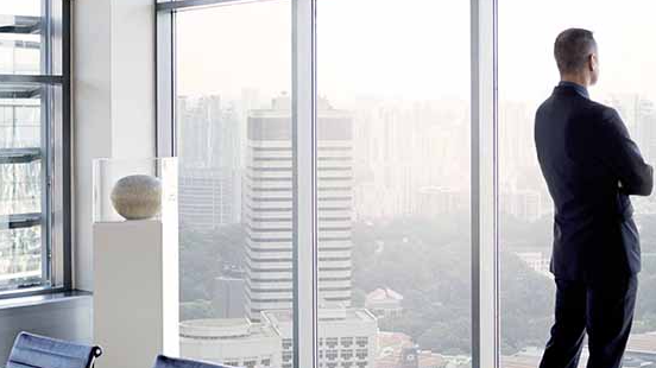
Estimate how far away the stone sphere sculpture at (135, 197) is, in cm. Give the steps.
Opposite edges: (109, 197), (161, 197)
True span ≈ 30.1 cm
Apparent span = 161 - 109 = 52 px
Focal length ≈ 1220 px
Depth = focal length · true span / apparent span = 1220 · 30.1 / 52 = 706.2 cm
